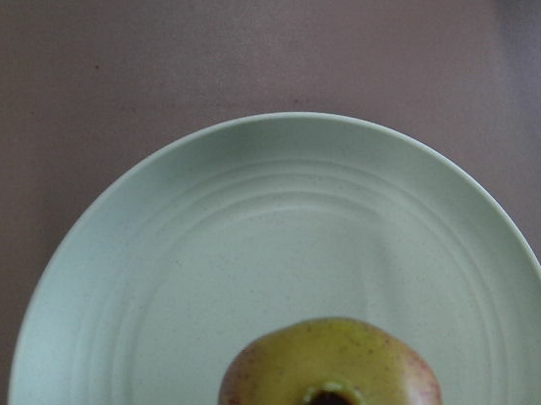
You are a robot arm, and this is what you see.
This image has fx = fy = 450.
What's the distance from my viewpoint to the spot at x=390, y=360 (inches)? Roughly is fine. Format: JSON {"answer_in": 5}
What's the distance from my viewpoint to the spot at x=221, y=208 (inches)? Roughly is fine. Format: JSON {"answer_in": 8}
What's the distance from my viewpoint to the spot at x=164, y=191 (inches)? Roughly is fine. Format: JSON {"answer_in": 8}
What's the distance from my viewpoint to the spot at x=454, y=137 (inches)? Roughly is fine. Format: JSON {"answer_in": 9}
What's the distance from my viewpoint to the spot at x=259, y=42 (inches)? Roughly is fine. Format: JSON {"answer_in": 9}
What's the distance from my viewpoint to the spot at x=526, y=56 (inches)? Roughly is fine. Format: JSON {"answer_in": 10}
